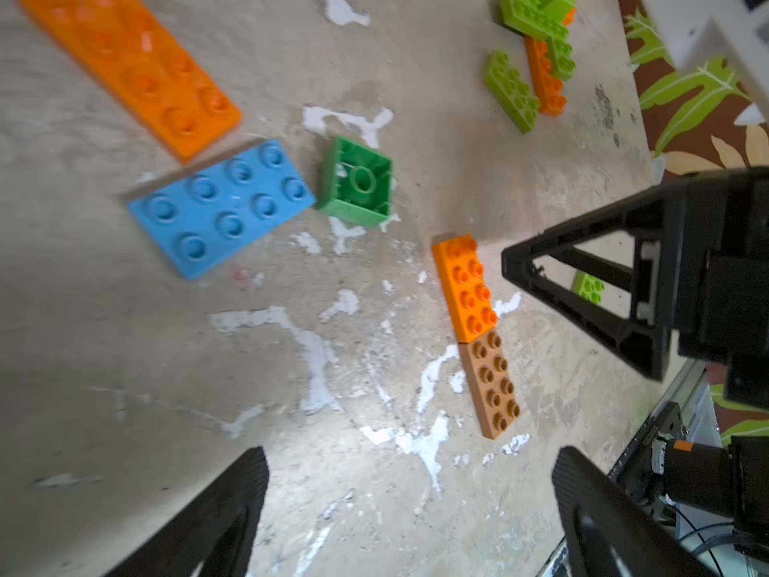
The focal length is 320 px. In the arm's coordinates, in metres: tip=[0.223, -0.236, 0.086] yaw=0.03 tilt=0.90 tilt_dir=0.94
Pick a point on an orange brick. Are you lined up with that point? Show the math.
Orange brick: at (109, 32)
Where the gripper would land, going straight down: (316, 423)
Error right in the picture ≈ -0.090 m
Error up in the picture ≈ 0.136 m
Picture right, in the arm's axes = (cos(yaw), sin(yaw)) = (cos(0.03), sin(0.03)) = (1.000, 0.030)
Picture up, in the arm's axes = (-sin(yaw), cos(yaw)) = (-0.030, 1.000)
Move = error right * picture right + error up * picture up = -0.090 * (1.000, 0.030) + 0.136 * (-0.030, 1.000) = (-0.094, 0.133) m
New position = tip + move = (0.223, -0.236) + (-0.094, 0.133) = (0.129, -0.103) m
Length of the move = sqrt((-0.094)^2 + 0.133^2) = 0.163 m
Lined up (within 0.02 m)? 0.163 >= 0.02, so no
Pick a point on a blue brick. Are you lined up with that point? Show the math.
Blue brick: at (205, 215)
Where the gripper would land, going straight down: (316, 423)
Error right in the picture ≈ -0.055 m
Error up in the picture ≈ 0.082 m
Picture right, in the arm's axes = (cos(yaw), sin(yaw)) = (cos(0.03), sin(0.03)) = (1.000, 0.030)
Picture up, in the arm's axes = (-sin(yaw), cos(yaw)) = (-0.030, 1.000)
Move = error right * picture right + error up * picture up = -0.055 * (1.000, 0.030) + 0.082 * (-0.030, 1.000) = (-0.057, 0.080) m
New position = tip + move = (0.223, -0.236) + (-0.057, 0.080) = (0.166, -0.156) m
Length of the move = sqrt((-0.057)^2 + 0.080^2) = 0.098 m
Lined up (within 0.02 m)? 0.098 >= 0.02, so no
